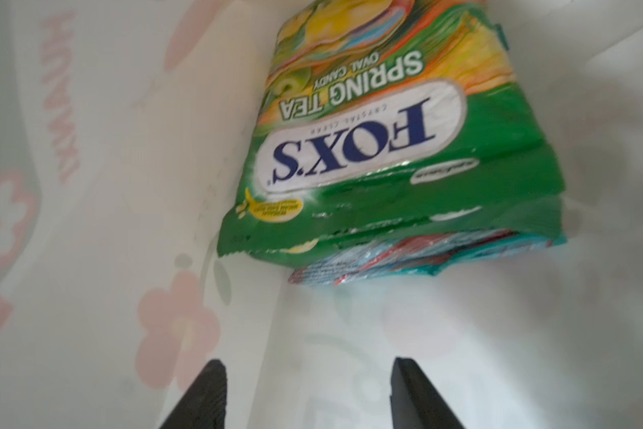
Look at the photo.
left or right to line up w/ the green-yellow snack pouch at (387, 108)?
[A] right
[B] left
A
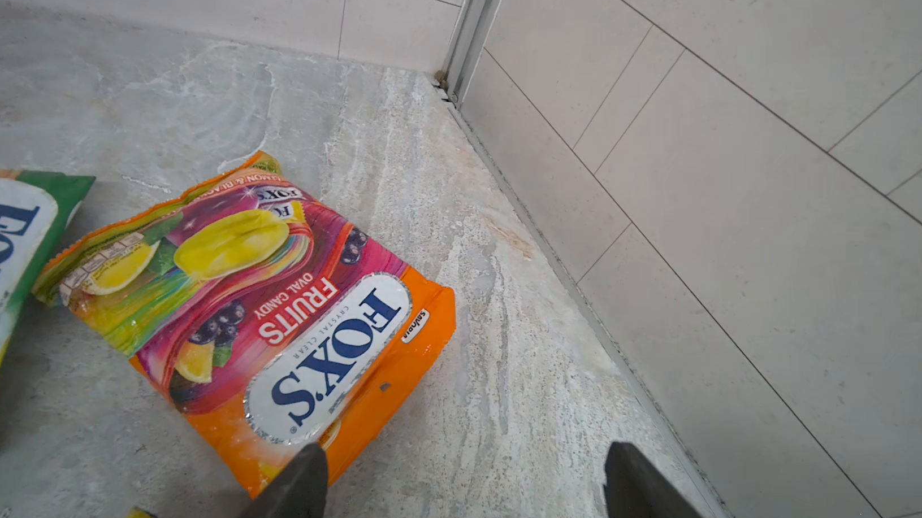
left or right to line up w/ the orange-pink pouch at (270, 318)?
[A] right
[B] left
B
